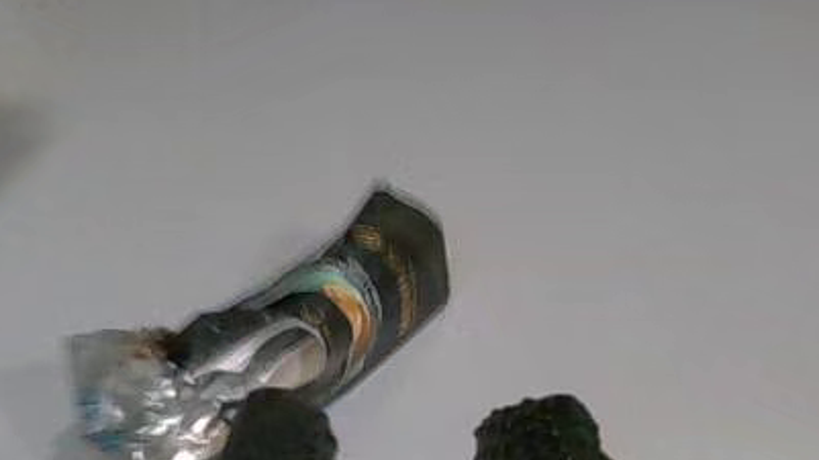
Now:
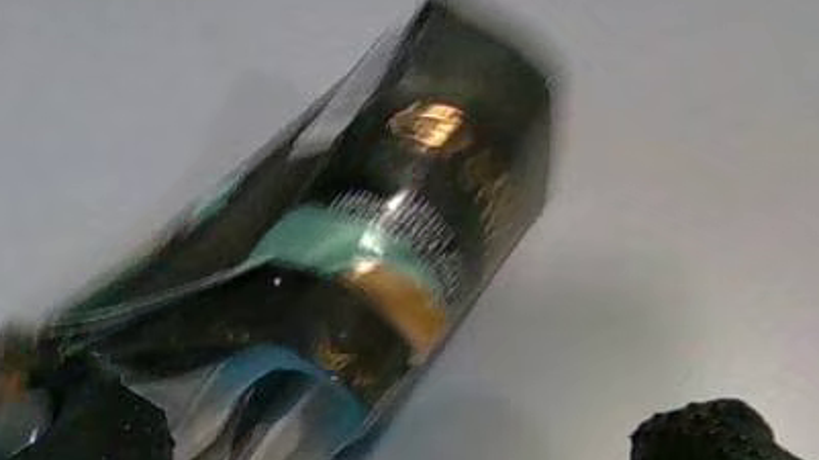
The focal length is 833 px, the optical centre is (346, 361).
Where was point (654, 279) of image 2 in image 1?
[490, 324]
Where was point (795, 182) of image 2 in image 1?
[588, 284]
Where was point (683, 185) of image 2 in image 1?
[520, 280]
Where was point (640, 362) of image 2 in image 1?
[470, 361]
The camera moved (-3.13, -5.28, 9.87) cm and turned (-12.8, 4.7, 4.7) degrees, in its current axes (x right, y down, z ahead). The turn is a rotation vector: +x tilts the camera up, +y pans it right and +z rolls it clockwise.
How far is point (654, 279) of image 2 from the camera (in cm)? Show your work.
Match in image 1: (490, 324)
Lens distortion: small
With the camera's turn undone = (490, 324) rotated by (12.8, -4.7, -4.7) degrees = (413, 125)
Disparity in x = 413 - 654 = -241 px
Pixels from centre = 413 - 346 = 67 px
Depth = (focal length * move right - pixels from centre * move ahead) / disparity = (833 * (-3.13) - 67 * 9.87) / (-241) = (-2607.29 - 661.29) / (-241) = -3268.58 / (-241) = 13.6 cm
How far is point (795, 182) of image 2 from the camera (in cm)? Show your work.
Match in image 1: (588, 284)
Lens distortion: small
With the camera's turn undone = (588, 284) rotated by (12.8, -4.7, -4.7) degrees = (510, 75)
Disparity in x = 510 - 795 = -285 px
Pixels from centre = 510 - 346 = 164 px
Depth = (focal length * move right - pixels from centre * move ahead) / disparity = (833 * (-3.13) - 164 * 9.87) / (-285) = (-2607.29 - 1618.68) / (-285) = -4225.97 / (-285) = 14.8 cm
